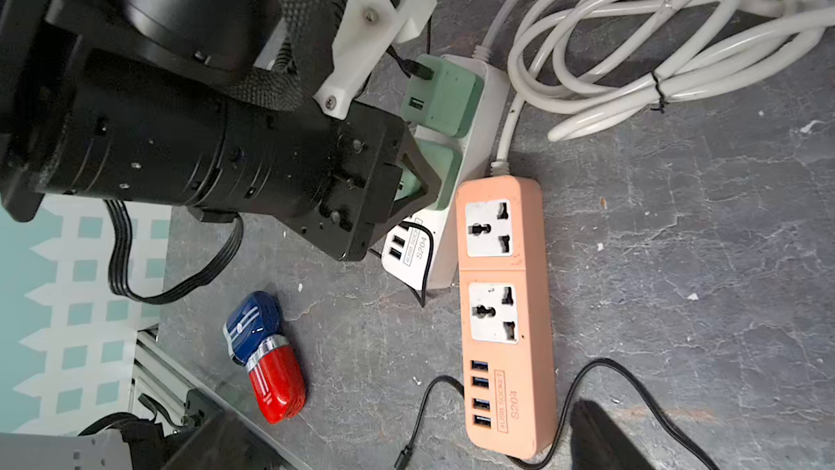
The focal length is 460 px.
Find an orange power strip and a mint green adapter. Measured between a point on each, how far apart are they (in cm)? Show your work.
Orange power strip: at (505, 318), depth ≈ 28.5 cm
Mint green adapter: at (446, 157), depth ≈ 30.7 cm
Gap in the image plane ≈ 10.1 cm
Depth gap = 30.7 − 28.5 = 2.2 cm
Total distance = √(gap in the image plane² + depth gap²) = √(10.1² + 2.2²) = 10.3 cm
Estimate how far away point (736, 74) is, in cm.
20.8
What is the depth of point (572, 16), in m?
0.287
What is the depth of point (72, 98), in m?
0.135
